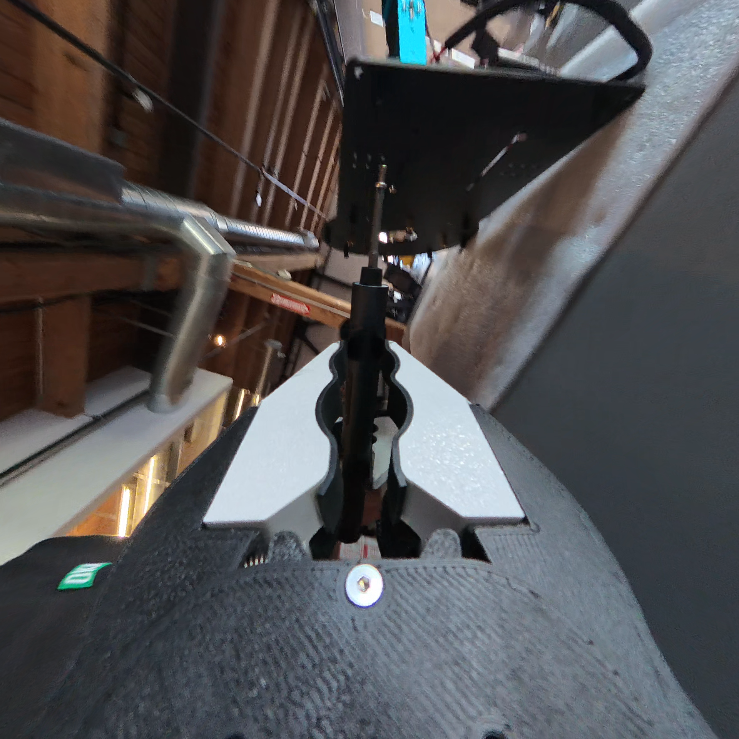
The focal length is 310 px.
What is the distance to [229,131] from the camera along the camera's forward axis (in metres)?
3.75

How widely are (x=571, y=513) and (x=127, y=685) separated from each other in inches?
3.09

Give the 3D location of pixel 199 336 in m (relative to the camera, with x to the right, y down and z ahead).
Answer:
(-1.630, -0.312, 2.975)

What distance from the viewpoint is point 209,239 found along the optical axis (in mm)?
2681

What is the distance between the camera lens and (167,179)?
299.6 centimetres

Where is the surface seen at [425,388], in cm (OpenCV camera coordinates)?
(1.8, 0.6, 10.2)

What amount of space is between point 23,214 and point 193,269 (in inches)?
48.87

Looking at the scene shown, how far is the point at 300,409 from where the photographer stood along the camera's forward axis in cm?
9.3

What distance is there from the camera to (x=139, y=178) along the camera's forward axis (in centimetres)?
288.1

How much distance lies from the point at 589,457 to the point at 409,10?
1.274 feet

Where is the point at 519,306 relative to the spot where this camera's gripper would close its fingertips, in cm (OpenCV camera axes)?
(8.0, -2.0, 1.0)

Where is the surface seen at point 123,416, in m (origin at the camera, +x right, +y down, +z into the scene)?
(-2.305, 0.439, 2.908)

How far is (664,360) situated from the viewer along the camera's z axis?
0.08 m

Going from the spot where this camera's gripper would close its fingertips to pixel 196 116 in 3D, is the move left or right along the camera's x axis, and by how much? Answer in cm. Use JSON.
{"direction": "left", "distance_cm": 157.3}

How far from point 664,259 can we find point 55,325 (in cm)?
342.6

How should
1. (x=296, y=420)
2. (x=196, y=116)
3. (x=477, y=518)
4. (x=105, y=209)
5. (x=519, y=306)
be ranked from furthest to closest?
(x=196, y=116) → (x=105, y=209) → (x=519, y=306) → (x=296, y=420) → (x=477, y=518)

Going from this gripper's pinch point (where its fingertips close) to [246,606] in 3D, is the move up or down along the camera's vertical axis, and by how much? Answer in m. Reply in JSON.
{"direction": "down", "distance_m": 0.050}

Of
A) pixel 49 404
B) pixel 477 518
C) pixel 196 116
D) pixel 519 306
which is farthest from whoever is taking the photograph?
pixel 196 116

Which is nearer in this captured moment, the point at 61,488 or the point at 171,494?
the point at 171,494

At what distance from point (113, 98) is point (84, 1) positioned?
2.329ft

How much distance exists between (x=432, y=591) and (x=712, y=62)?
0.17 meters

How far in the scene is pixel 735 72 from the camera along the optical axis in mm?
91

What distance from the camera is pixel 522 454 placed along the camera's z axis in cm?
7.8

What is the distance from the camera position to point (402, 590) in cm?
4.9

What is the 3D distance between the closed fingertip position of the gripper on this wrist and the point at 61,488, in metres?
3.01

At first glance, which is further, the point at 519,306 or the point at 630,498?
the point at 519,306
